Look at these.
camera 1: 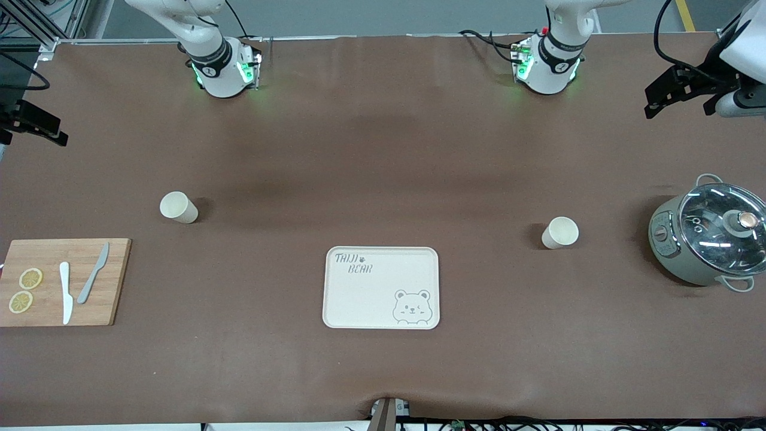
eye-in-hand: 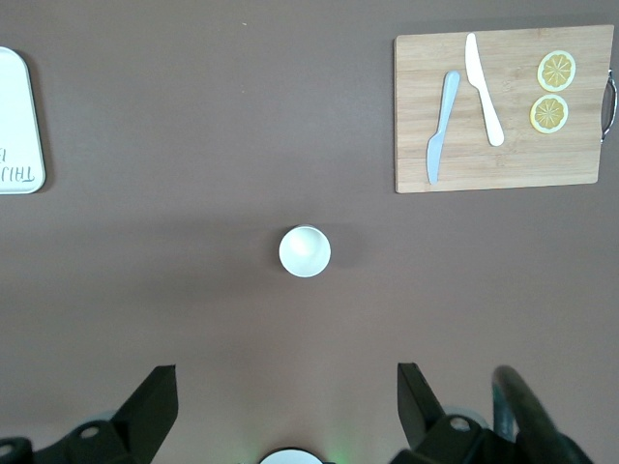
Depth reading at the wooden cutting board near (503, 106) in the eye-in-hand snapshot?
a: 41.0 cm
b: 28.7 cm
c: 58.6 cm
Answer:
c
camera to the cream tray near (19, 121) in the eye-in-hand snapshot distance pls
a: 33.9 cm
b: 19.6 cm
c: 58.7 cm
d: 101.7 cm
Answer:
c
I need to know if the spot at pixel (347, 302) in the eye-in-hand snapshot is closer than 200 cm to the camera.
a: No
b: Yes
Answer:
b
